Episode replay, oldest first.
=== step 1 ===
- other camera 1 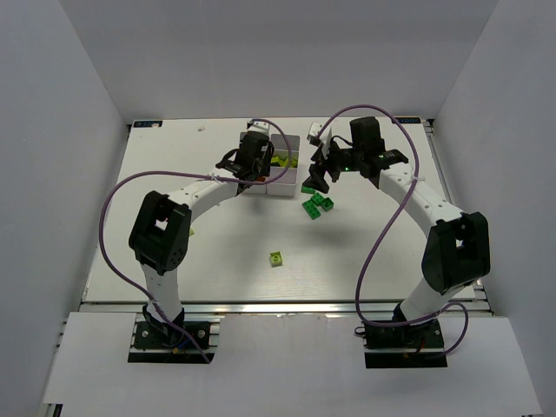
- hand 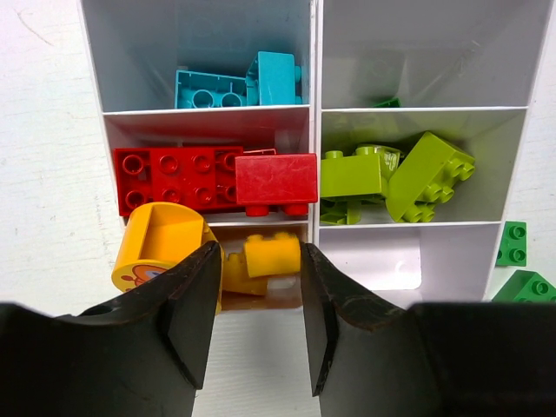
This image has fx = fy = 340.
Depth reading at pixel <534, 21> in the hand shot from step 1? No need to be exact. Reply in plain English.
14 cm or so.
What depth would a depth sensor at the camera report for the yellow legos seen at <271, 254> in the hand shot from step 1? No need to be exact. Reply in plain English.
19 cm from the camera.
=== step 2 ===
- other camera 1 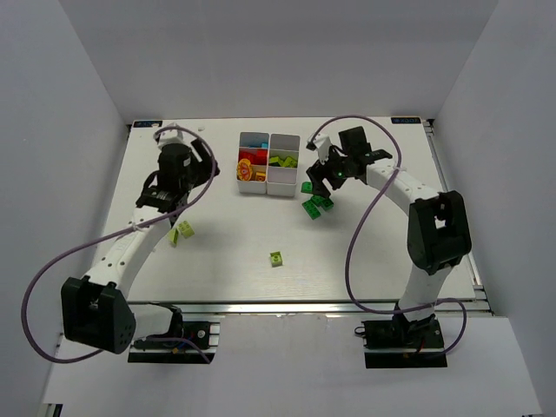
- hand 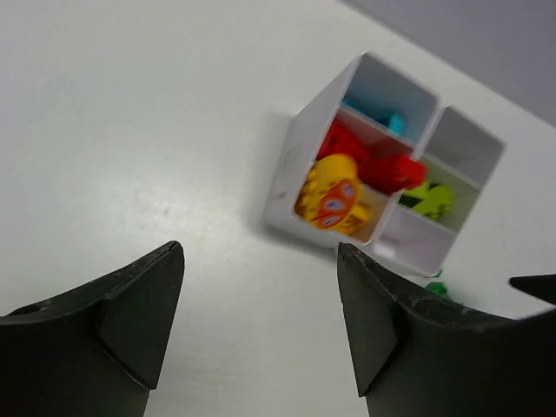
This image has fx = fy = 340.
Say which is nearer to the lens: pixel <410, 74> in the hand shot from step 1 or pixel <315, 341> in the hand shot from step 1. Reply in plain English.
The nearer one is pixel <315, 341> in the hand shot from step 1.
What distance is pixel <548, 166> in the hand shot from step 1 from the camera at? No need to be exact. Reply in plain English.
Somewhere near 26 cm.
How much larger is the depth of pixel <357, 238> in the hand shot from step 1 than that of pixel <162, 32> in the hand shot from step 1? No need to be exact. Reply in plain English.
Just about 9 cm.
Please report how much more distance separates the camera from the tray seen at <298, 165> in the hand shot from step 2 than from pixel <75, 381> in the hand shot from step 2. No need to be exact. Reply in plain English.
Around 26 cm, I think.
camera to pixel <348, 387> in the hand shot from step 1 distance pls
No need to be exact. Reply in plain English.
It's about 6 cm away.
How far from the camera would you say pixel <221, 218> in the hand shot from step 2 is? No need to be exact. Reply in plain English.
Somewhere near 36 cm.
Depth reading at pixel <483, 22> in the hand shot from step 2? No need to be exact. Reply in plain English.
It's roughly 46 cm from the lens.
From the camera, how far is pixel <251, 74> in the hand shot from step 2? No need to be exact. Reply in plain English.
Roughly 40 cm from the viewpoint.
